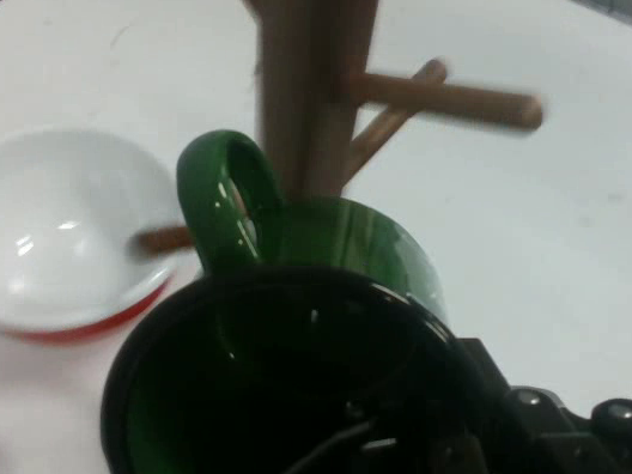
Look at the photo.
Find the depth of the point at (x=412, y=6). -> 0.683 metres
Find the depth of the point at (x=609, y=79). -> 0.649 metres
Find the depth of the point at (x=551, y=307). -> 0.485 metres
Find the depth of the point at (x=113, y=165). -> 0.467 metres
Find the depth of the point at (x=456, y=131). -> 0.583 metres
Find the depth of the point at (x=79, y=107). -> 0.550 metres
